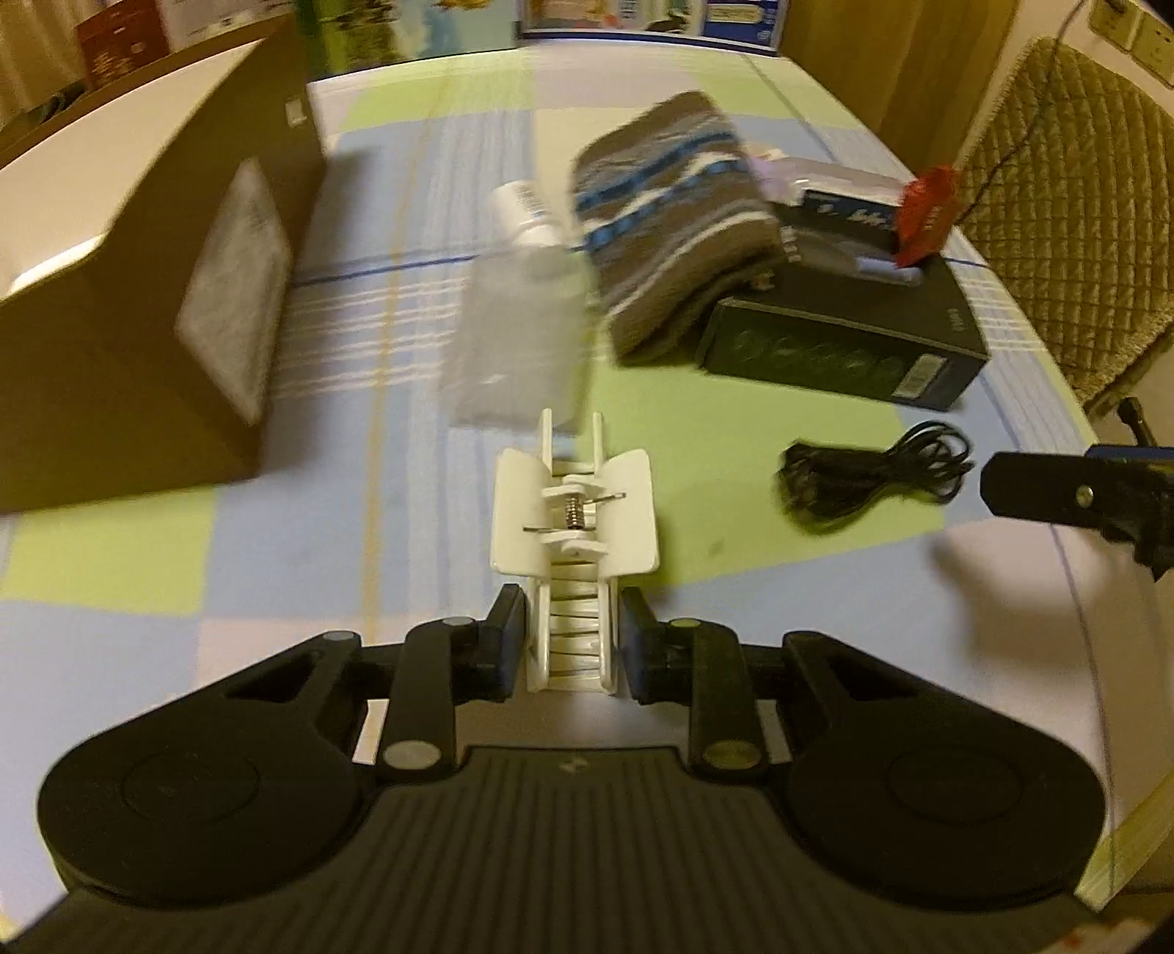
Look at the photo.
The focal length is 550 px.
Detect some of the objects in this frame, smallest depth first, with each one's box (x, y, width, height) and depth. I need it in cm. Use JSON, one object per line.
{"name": "red wrapper", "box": [895, 166, 64, 101], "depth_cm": 18.3}
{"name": "black coiled cable", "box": [779, 421, 195, 100], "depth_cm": 18.6}
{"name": "black box", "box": [696, 205, 292, 206], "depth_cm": 18.6}
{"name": "striped cloth", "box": [573, 91, 208, 271], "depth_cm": 20.6}
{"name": "clear plastic bottle", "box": [440, 182, 150, 247], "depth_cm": 22.7}

